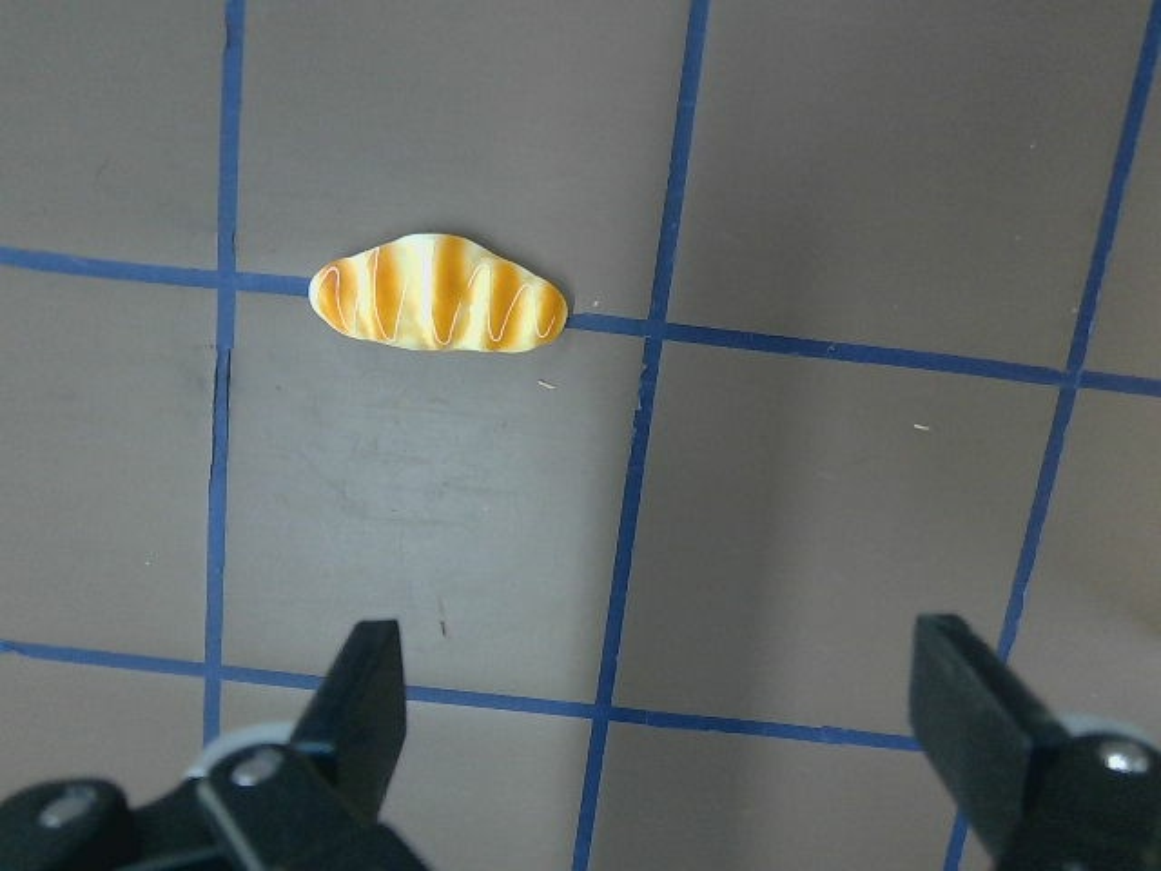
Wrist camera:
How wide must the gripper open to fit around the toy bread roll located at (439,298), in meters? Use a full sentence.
Side to side, the width of the toy bread roll located at (439,298) is about 0.059 metres.
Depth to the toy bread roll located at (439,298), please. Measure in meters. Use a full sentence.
Looking through the camera, the toy bread roll located at (439,298) is about 0.440 metres away.
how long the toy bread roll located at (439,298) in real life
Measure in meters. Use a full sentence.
In real life, the toy bread roll located at (439,298) is about 0.136 metres long.
